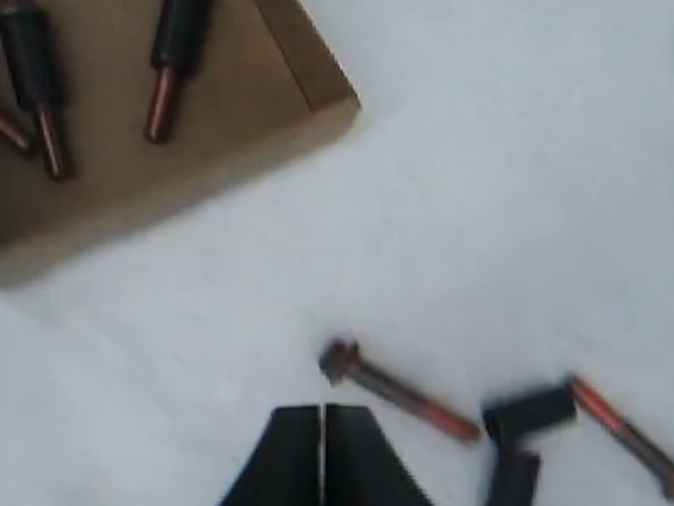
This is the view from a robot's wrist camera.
**Question:** the depth at the surface at (211, 304)? Round it.
**Answer:** ~13 in

**Question:** Compute the depth of the surface at (353, 29) in camera coordinates. Round it.
**Answer:** ~14 in

**Question:** Is the surface at (116, 364) set back farther from the camera than the surface at (591, 325)?
**Answer:** no

**Question:** Depth to the surface at (277, 367), please. Round it.
**Answer:** ~13 in

**Question:** Tell me the distance between the surface at (479, 247) and the surface at (591, 325). Round it.
**Answer:** ~2 in

**Question:** What distance is the surface at (43, 486) from the camera at? Round it.
**Answer:** ~12 in

**Question:** If I'm looking through this camera, how far away is the surface at (479, 247)? Round it.
**Answer:** ~14 in

**Question:** I'd like to know the distance between the surface at (211, 304) and the surface at (353, 29). Round it.
**Answer:** ~5 in

